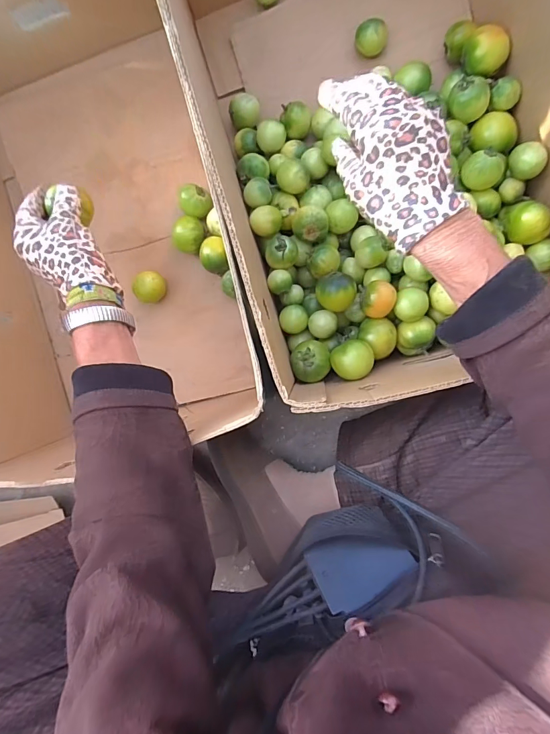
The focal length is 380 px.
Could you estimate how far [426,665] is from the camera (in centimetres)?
21.1

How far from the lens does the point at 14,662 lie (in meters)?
0.269

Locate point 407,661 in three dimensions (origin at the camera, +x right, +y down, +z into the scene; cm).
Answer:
(7.3, 16.3, 21.3)

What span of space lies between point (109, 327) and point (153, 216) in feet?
0.899

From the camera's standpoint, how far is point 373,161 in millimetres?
272

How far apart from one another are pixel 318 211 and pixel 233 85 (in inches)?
9.88

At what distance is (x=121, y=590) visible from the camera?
0.227m

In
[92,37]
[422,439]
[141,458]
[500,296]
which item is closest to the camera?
[500,296]

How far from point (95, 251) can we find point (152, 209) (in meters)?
0.223

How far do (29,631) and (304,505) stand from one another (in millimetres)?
276

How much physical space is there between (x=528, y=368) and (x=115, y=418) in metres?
0.313

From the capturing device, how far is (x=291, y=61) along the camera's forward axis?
521mm

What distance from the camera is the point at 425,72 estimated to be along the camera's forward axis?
0.462 metres

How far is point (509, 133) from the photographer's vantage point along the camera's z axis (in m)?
0.441

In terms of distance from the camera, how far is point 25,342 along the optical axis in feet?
1.792

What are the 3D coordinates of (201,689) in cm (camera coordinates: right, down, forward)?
(-4.1, 18.1, 21.5)

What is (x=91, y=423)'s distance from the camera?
31.4cm

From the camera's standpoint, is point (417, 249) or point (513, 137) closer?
point (417, 249)

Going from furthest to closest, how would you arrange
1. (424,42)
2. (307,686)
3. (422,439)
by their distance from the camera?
(424,42), (422,439), (307,686)

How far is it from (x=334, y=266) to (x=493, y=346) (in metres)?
0.215

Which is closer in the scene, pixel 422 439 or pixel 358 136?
pixel 358 136

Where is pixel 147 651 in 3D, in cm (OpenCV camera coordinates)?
(-6.9, 15.5, 20.8)

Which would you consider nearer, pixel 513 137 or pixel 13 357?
pixel 513 137
